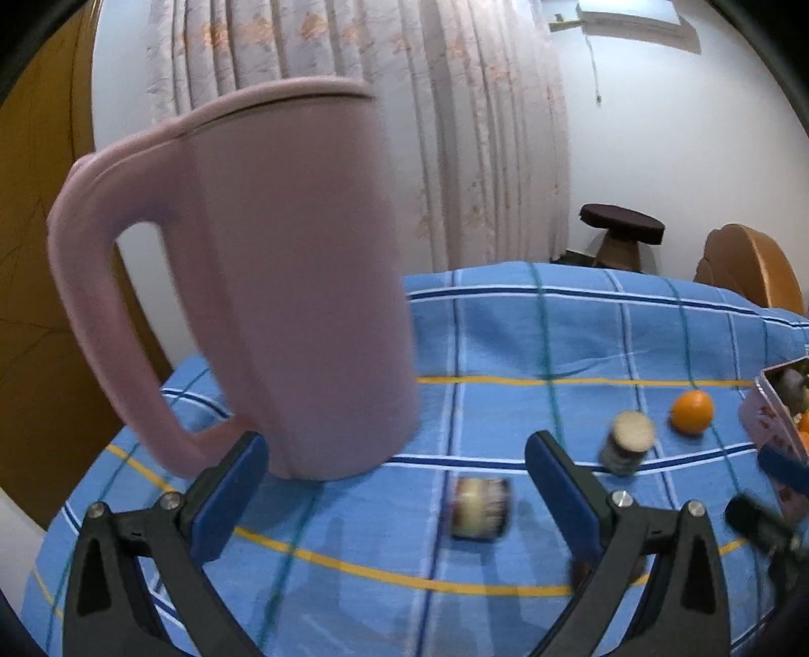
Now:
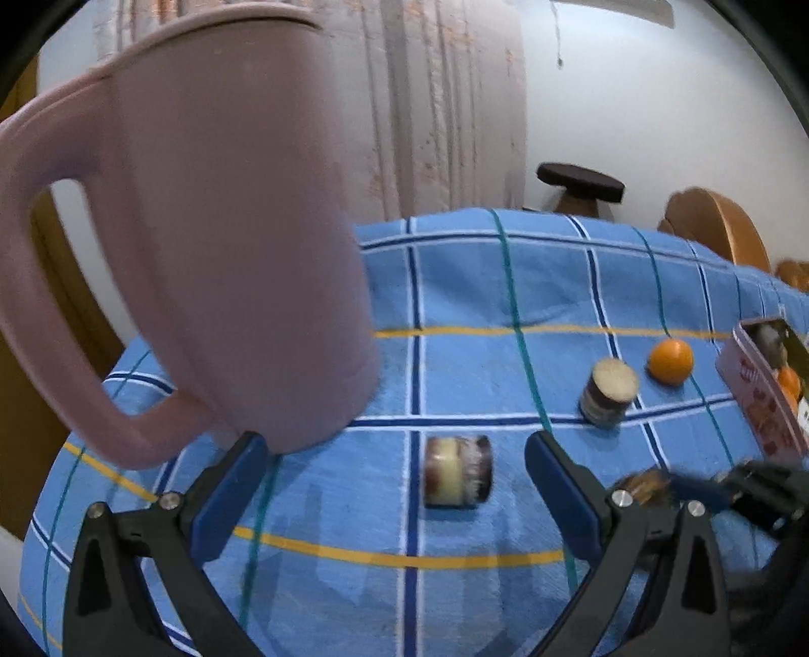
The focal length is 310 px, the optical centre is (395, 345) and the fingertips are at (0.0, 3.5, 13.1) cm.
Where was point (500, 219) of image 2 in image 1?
[539, 274]
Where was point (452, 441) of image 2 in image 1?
[478, 480]
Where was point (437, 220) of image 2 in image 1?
[480, 273]
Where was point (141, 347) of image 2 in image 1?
[195, 371]
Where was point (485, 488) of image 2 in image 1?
[505, 524]
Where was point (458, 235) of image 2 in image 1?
[499, 289]
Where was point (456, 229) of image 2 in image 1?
[497, 283]
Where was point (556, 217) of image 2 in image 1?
[592, 270]
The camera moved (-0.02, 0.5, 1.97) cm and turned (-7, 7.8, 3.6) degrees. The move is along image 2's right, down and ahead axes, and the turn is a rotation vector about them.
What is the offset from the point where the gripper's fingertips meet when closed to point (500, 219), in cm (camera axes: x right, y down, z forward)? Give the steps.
Same point in image 1: (539, 274)
Lens distortion: too large to triangulate
Depth ≈ 23.7 cm
Right of the camera ≈ 9.0 cm
Down from the camera ≈ -10.8 cm
Offset = (right, down, depth) - fingertips = (9.0, -10.8, 23.7) - (0.0, 3.5, 13.1) = (9.0, -14.3, 10.6) cm
Would closing now pinch that exact spot? no
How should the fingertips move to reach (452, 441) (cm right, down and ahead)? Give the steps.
Same point in image 1: (478, 480)
Lens distortion: too large to triangulate
Depth ≈ 13.2 cm
Right of the camera = (x - centre x) * depth / focal length = (452 - 395) * 13.2 / 310 = 2.4 cm
Down from the camera = (y - centre y) * depth / focal length = (441 - 345) * 13.2 / 310 = 4.1 cm
Offset = (right, down, depth) - fingertips = (2.4, 4.1, 13.2) - (0.0, 3.5, 13.1) = (2.4, 0.6, 0.1) cm
Would closing now pinch that exact spot? maybe
